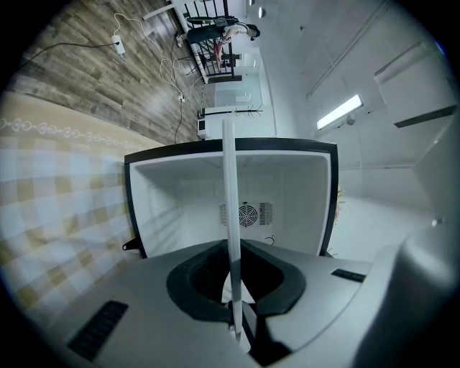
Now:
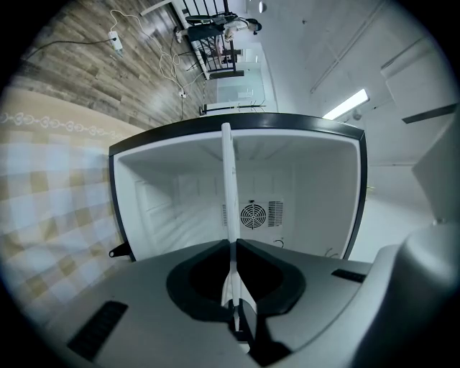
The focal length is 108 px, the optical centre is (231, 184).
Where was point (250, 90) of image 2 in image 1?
[247, 95]
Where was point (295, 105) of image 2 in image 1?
[291, 110]
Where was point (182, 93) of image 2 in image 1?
[181, 97]
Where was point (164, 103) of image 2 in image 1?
[164, 107]
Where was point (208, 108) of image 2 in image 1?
[206, 112]
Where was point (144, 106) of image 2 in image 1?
[145, 110]
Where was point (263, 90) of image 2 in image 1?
[260, 94]
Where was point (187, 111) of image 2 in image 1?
[185, 114]
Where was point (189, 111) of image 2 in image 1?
[187, 114]
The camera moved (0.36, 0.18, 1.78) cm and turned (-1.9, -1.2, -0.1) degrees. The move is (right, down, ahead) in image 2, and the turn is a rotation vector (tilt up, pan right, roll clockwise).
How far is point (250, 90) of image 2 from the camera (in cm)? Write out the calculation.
In image 1: (247, 95)
Lens distortion: too large to triangulate
Estimated depth: about 271.2 cm
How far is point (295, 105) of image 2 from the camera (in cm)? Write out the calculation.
In image 1: (291, 110)
Lens distortion: too large to triangulate
Estimated depth: about 251.1 cm
